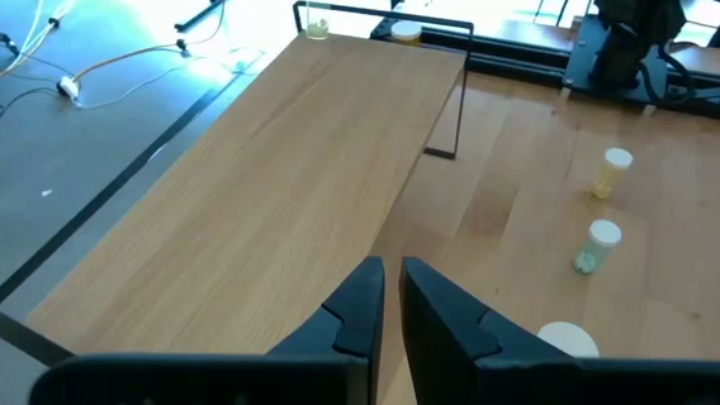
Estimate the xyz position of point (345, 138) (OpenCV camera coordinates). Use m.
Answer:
(-0.013, -0.056, 0.361)

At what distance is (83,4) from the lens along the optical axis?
267.3 cm

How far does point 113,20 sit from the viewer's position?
2.50m

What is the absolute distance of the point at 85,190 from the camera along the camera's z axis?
1.63 m

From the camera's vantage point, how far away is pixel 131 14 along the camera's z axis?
2.54m

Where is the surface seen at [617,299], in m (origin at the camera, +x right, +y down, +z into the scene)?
(0.251, 0.095, 0.399)

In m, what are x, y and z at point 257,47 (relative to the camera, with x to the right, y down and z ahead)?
(-0.562, -0.853, 2.250)

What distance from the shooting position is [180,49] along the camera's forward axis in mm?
2259

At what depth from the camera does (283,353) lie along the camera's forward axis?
5.8cm

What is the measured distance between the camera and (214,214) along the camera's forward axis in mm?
314

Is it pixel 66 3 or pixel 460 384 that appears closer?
pixel 460 384

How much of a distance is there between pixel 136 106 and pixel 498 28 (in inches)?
71.92

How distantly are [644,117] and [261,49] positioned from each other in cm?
204.7

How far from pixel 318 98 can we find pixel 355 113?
0.145 ft

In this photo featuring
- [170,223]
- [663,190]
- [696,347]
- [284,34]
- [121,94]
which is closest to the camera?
[170,223]

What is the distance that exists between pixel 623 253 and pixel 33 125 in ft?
7.86

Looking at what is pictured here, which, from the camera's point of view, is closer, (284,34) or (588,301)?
(588,301)

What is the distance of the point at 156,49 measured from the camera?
2.28 m

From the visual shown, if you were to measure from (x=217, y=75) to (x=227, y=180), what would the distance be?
1.97 meters

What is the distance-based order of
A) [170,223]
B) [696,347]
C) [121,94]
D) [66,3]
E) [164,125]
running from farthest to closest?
1. [66,3]
2. [121,94]
3. [164,125]
4. [696,347]
5. [170,223]

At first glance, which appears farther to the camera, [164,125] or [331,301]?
[164,125]

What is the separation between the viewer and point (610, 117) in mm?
566

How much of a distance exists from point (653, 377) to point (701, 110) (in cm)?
68.4
